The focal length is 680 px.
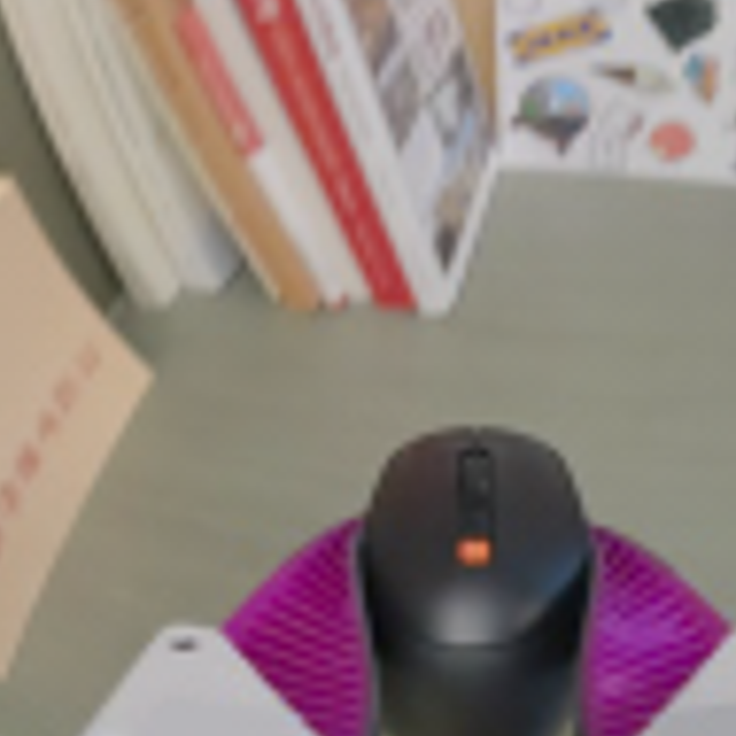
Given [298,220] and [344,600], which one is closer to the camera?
[344,600]

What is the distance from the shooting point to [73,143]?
35.2 cm

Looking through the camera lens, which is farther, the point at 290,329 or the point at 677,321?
the point at 290,329

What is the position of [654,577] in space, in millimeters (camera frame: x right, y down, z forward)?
(55, 43, 122)

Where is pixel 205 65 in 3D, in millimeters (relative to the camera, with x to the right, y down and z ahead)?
(-85, -145, 305)

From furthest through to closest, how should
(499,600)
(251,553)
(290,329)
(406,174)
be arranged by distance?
(290,329)
(406,174)
(251,553)
(499,600)

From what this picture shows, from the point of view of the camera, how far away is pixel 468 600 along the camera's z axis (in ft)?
0.390

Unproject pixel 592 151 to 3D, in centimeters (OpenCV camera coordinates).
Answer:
(16.0, -15.5, 45.1)

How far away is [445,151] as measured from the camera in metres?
0.389

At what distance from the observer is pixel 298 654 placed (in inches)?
4.21

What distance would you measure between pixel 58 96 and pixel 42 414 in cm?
17.2

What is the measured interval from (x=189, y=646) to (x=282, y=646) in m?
0.016

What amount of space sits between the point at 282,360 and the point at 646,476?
8.35 inches

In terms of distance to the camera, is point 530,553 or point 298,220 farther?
point 298,220

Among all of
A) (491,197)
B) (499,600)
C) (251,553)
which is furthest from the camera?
(491,197)

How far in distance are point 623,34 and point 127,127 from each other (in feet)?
1.057

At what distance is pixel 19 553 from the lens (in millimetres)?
311

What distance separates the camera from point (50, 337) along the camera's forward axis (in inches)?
13.37

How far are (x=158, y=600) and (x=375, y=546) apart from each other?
0.219 meters

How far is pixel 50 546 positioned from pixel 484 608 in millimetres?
293

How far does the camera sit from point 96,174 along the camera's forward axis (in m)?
0.370

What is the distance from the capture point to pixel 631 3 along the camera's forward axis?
0.373m

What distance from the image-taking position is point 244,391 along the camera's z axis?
1.266 feet
